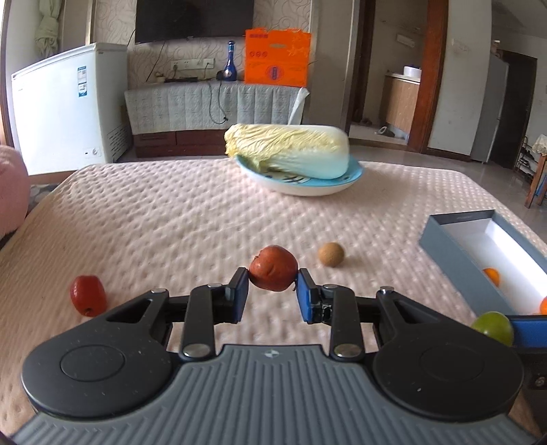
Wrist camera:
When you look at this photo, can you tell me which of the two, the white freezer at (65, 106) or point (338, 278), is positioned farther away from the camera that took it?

white freezer at (65, 106)

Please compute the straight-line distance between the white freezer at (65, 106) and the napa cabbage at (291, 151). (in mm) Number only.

1654

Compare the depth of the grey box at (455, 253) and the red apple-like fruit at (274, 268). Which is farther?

grey box

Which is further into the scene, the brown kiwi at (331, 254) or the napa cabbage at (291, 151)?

napa cabbage

